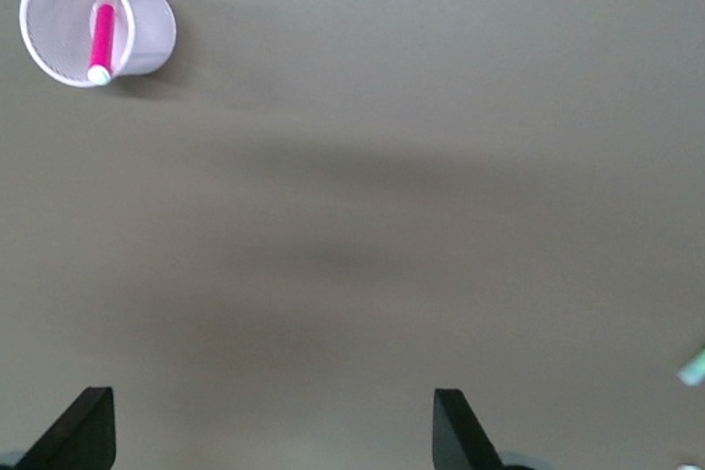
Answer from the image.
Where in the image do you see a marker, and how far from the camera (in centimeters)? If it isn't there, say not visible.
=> (104, 39), 42 centimetres
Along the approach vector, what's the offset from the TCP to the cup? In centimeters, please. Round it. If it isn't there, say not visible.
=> around 28 centimetres
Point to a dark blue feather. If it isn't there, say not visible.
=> not visible
